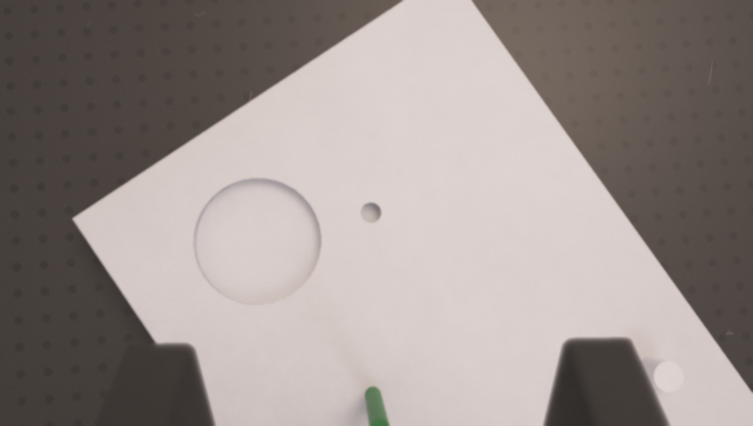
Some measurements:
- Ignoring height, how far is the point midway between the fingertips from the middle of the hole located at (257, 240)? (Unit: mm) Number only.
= 39
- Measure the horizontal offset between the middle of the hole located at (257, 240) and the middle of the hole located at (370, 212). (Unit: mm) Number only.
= 34
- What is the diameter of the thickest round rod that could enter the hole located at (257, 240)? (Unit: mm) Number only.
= 37
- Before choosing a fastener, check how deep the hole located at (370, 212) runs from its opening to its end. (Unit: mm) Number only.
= 4
